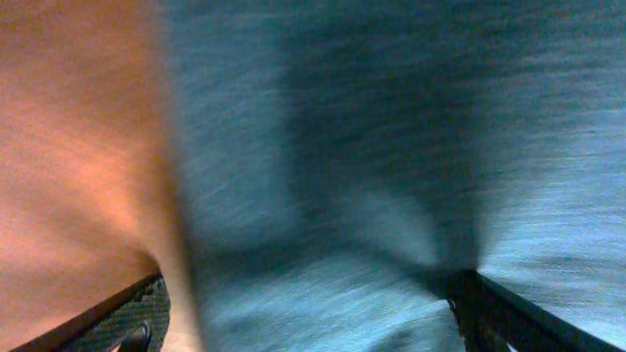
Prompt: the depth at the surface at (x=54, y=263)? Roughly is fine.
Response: about 8 centimeters

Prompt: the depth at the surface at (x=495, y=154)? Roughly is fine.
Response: about 8 centimeters

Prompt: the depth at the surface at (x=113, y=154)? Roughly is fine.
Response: about 8 centimeters

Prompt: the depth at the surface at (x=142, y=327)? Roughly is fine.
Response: about 8 centimeters

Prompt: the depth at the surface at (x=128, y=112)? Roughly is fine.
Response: about 7 centimeters

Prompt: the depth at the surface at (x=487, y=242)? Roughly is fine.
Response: about 9 centimeters

